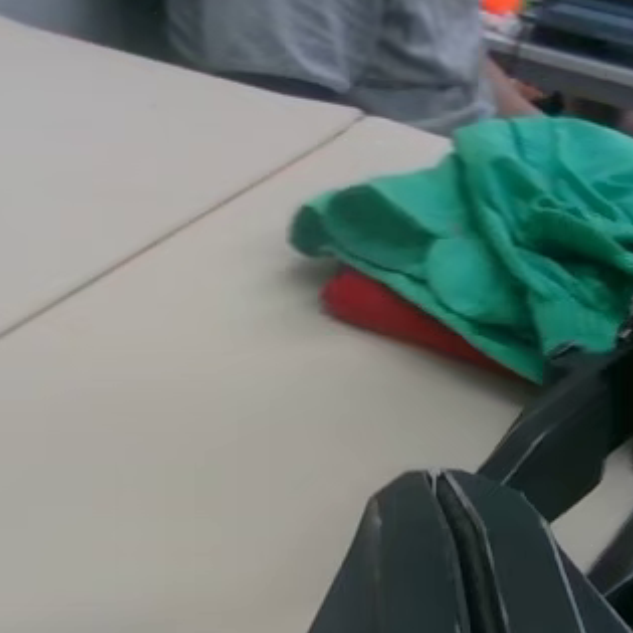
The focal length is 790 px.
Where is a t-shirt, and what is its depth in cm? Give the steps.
Location: (378, 29)
Edges: (173, 42), (481, 42)
Apparent size = 481 - 173 = 308 px
Physical size ≈ 33.8 cm
Depth = focal length × physical size / apparent size = 790 × 33.8 / 308 = 86.7 cm
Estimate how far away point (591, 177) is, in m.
0.37
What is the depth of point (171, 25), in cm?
83.9
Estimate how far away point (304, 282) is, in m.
0.37
